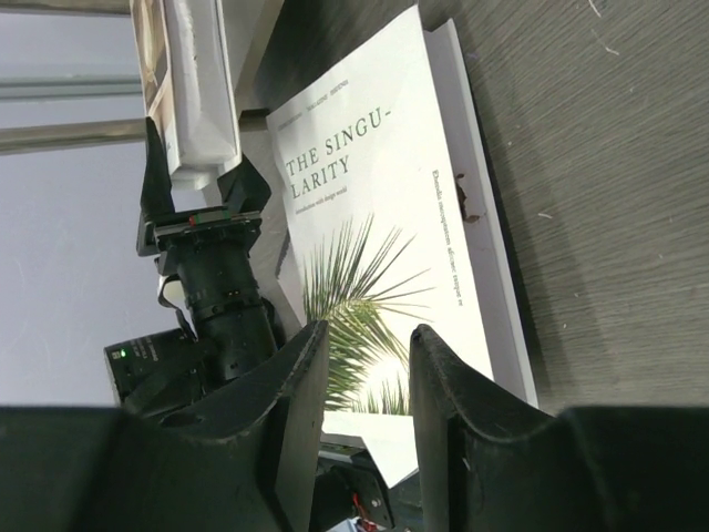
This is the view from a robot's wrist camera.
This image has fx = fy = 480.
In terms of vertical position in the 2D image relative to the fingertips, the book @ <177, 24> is further up.
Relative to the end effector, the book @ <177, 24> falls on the left.
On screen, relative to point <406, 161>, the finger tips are lower.
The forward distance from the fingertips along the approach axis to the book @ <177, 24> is 9.6 in.
